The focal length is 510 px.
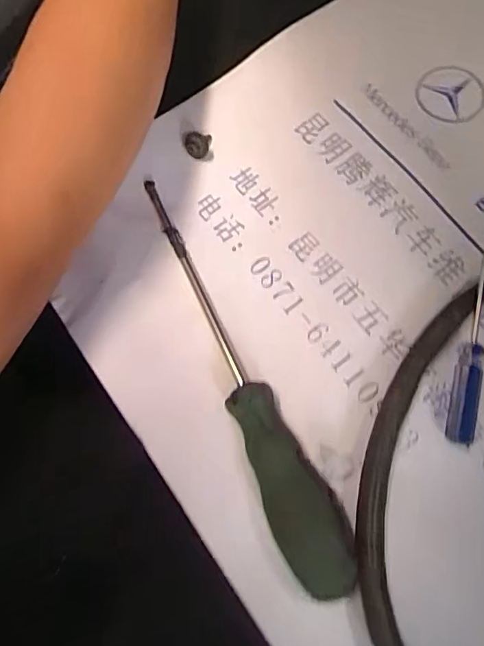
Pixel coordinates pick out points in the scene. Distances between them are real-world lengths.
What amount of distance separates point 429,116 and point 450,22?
0.259ft

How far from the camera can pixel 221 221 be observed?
1.061 feet

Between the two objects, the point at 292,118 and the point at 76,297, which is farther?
the point at 292,118

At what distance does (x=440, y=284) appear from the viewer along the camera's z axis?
299mm

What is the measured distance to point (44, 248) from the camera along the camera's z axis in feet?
0.753

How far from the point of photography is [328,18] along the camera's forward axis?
0.359 metres

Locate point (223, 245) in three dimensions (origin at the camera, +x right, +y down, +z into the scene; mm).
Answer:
(-12, -48, 318)

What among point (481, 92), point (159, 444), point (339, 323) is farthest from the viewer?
point (481, 92)

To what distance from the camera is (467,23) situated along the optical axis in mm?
352

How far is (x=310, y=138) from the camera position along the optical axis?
1.089 feet

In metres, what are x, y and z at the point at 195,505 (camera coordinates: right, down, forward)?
(-0.023, 0.090, 0.254)

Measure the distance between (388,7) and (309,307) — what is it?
23.0cm

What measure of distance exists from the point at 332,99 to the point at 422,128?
61 millimetres

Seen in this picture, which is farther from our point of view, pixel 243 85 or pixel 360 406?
pixel 243 85

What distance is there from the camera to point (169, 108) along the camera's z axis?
349mm

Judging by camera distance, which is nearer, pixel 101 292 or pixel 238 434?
pixel 238 434

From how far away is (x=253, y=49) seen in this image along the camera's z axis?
1.165 feet

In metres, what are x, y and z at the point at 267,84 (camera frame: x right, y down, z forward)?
(0.017, -0.160, 0.346)

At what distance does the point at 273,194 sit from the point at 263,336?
9.4 cm

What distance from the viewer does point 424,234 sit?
0.307 m

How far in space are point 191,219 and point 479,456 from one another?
215 millimetres

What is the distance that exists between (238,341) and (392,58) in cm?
22.0

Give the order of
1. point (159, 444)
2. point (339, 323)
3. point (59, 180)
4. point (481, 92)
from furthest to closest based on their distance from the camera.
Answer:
point (481, 92), point (339, 323), point (159, 444), point (59, 180)
